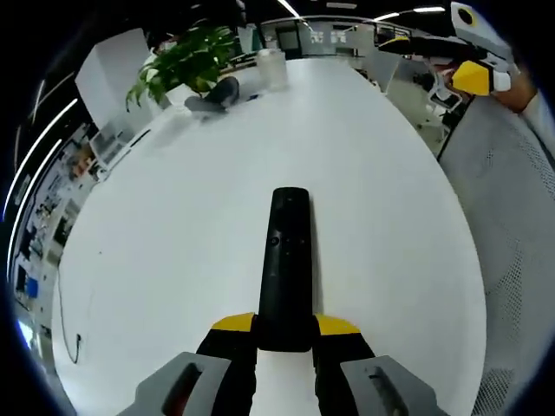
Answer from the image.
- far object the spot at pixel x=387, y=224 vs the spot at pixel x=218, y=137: The spot at pixel x=218, y=137.
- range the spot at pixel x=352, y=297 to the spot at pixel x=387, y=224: 0.081 meters.
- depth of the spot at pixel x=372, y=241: 0.160 meters.
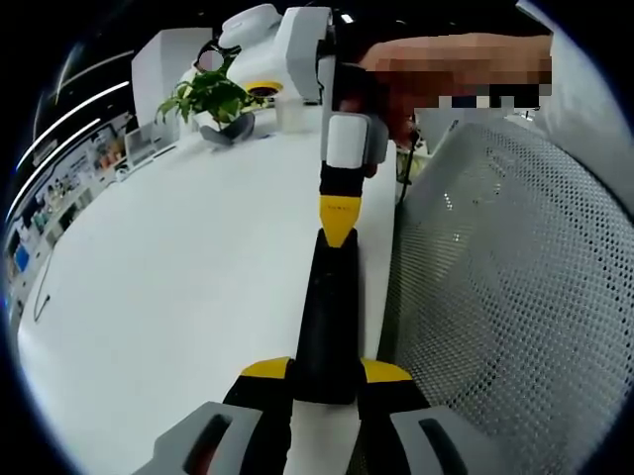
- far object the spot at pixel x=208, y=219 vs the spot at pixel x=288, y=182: The spot at pixel x=288, y=182.
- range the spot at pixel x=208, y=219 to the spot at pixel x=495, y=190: 0.313 meters.
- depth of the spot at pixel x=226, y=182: 0.319 meters.
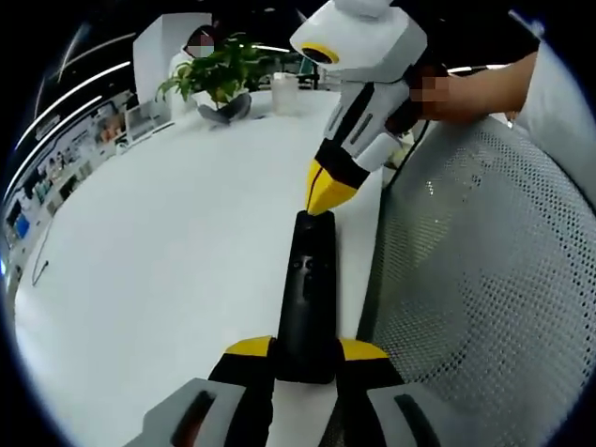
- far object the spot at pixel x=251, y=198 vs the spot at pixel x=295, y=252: The spot at pixel x=251, y=198.
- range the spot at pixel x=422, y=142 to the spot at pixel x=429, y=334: 0.201 meters.
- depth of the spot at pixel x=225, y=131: 0.471 meters.
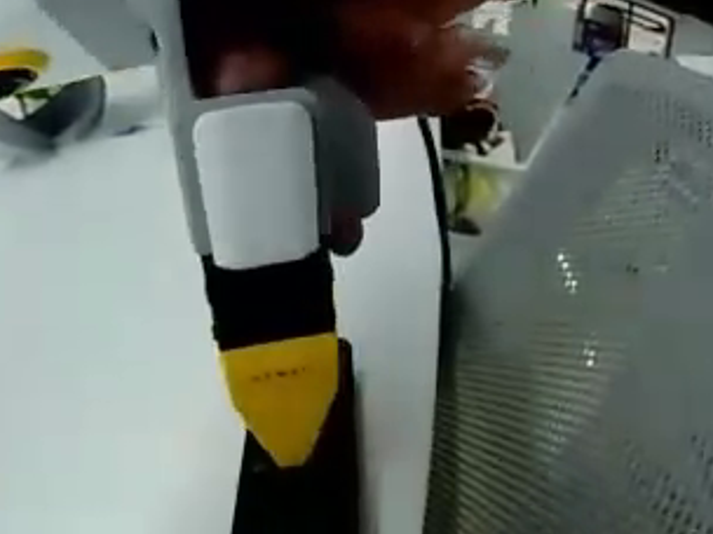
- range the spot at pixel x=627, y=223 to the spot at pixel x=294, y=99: 0.139 meters.
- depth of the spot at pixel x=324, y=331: 0.103 meters.
